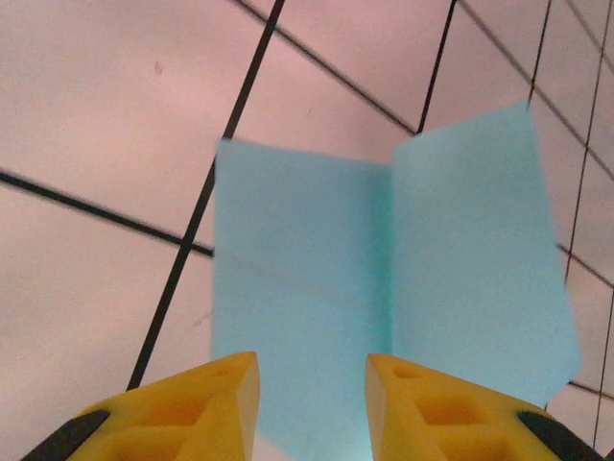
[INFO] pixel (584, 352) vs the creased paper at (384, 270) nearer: creased paper at (384, 270)
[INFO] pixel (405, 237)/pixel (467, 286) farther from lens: pixel (405, 237)
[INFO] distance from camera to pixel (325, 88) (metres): 0.177
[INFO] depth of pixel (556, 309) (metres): 0.138
